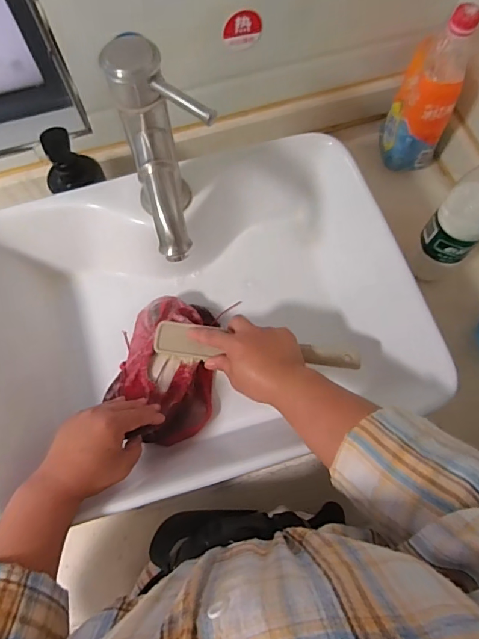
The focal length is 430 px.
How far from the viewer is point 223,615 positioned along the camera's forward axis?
0.22 metres

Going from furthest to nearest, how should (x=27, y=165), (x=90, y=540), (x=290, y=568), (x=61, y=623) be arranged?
(x=27, y=165) > (x=90, y=540) > (x=61, y=623) > (x=290, y=568)

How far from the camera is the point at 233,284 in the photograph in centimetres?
58.0

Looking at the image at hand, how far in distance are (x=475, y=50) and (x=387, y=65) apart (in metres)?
0.12

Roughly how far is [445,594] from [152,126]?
39.4cm

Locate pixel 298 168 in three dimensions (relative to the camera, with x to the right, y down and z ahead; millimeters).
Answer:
(77, -197, 565)

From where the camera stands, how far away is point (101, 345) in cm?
55.9

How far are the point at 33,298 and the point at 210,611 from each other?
1.413ft

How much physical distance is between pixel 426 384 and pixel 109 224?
0.42 m

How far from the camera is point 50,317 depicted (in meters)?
0.54

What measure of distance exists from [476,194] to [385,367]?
225mm

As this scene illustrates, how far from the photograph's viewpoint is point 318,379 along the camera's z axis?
41.2cm

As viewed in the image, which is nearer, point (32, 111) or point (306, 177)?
point (306, 177)

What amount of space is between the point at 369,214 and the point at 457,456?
0.979 feet

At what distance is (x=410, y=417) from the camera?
1.179 feet

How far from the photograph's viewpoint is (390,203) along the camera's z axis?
0.68 meters

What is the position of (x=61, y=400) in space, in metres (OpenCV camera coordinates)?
(-0.222, 0.100, 0.528)

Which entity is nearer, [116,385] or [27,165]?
[116,385]

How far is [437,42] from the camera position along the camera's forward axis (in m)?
0.53

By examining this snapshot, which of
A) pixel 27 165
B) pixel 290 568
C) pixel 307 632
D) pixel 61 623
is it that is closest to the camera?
pixel 307 632

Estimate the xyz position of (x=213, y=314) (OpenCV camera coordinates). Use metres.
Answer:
(-0.034, -0.006, 0.569)

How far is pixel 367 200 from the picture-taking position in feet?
1.67

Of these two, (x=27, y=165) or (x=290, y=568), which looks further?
(x=27, y=165)
